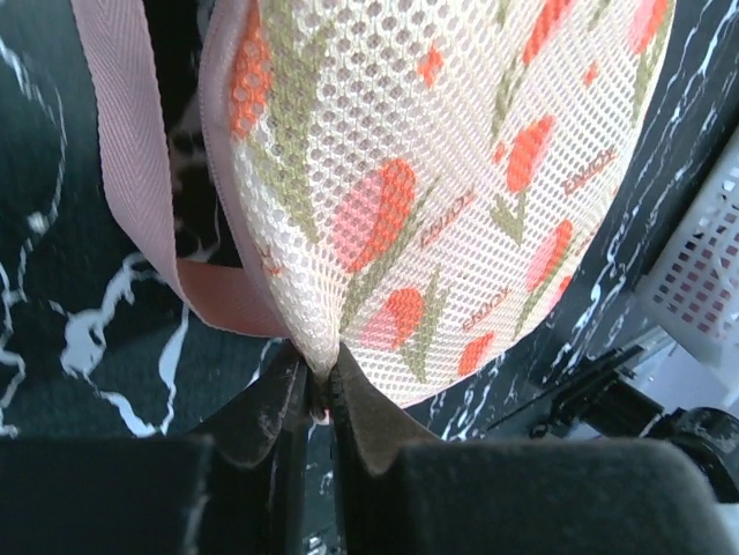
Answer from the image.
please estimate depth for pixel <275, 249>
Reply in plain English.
The range from the camera to pixel <275, 249> is 0.097 m.

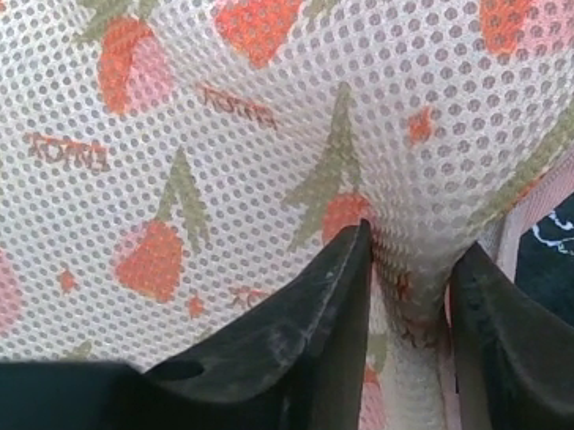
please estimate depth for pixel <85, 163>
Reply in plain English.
The range from the camera to pixel <85, 163> is 0.182 m.

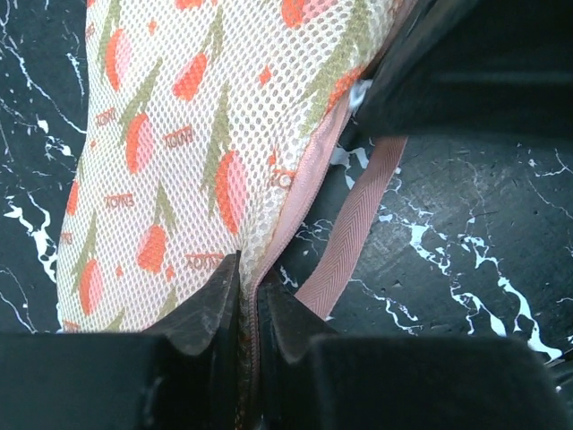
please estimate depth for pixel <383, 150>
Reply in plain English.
The range from the camera to pixel <383, 150> is 0.229 m.

